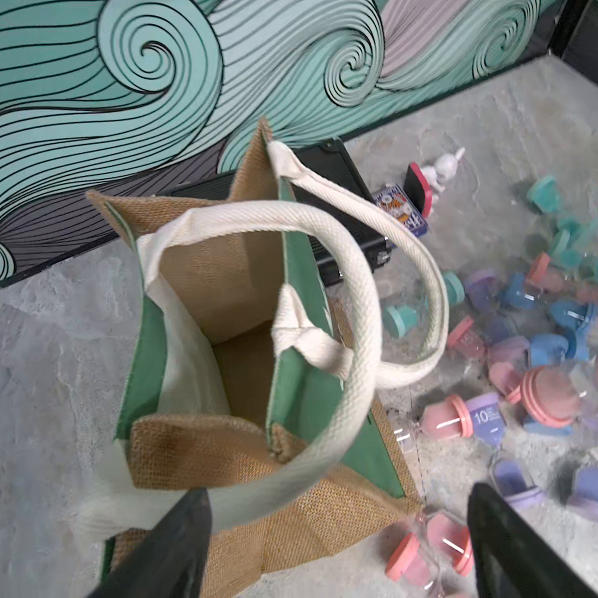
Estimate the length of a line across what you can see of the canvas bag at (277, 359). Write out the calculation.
Real size ≈ 16.4 cm
Edges: (135, 354), (432, 366)
Size in the image = √((432 - 135)² + (366 - 354)²) = 297 px
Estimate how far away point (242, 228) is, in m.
0.192
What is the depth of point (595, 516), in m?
0.320
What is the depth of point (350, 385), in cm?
13.4
